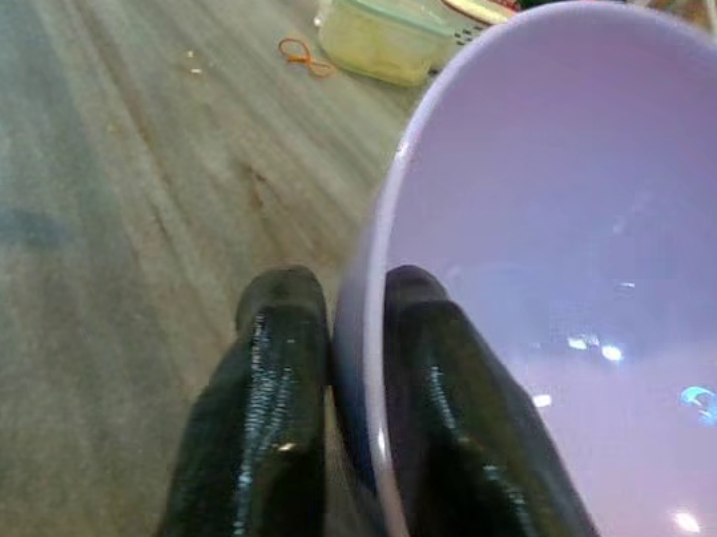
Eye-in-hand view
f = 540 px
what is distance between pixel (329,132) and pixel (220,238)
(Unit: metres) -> Around 0.099 m, point to point.
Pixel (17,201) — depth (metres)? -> About 0.140 m from the camera.
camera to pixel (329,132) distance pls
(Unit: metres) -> The camera is 0.238 m from pixel (329,132).
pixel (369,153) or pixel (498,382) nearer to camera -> Should be pixel (498,382).
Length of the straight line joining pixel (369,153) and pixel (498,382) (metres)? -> That's roughly 0.184 m.
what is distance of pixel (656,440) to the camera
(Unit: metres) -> Around 0.144 m.
